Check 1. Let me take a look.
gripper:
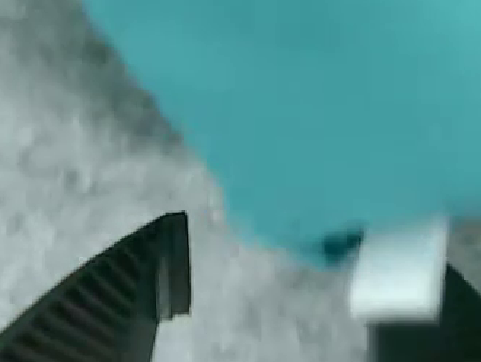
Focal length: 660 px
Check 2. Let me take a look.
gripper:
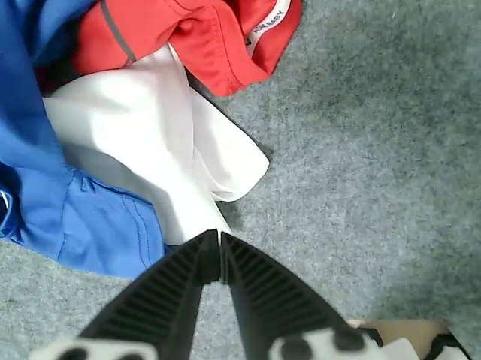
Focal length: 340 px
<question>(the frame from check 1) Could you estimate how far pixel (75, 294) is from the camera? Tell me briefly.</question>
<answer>Looking through the camera, pixel (75, 294) is about 105 millimetres away.</answer>
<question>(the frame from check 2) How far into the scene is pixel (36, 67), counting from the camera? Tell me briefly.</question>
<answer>The range from the camera to pixel (36, 67) is 208 millimetres.</answer>
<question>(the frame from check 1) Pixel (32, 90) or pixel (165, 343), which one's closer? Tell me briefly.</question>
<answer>Of pixel (165, 343) and pixel (32, 90), the lower depth value goes to pixel (32, 90).</answer>
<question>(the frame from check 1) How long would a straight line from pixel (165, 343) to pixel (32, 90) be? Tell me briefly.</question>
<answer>Measured in 3D, the distance from pixel (165, 343) to pixel (32, 90) is 67 millimetres.</answer>
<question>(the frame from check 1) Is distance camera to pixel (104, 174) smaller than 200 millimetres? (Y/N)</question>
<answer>Y.</answer>
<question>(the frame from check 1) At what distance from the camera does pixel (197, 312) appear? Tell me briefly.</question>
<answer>The camera is separated from pixel (197, 312) by 158 millimetres.</answer>
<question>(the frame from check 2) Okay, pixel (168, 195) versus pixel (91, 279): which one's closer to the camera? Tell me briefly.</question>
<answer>Between pixel (168, 195) and pixel (91, 279), the one that comes first in depth is pixel (168, 195).</answer>
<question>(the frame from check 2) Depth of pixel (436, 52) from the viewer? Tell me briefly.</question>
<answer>Measured from the camera, pixel (436, 52) is 207 millimetres away.</answer>
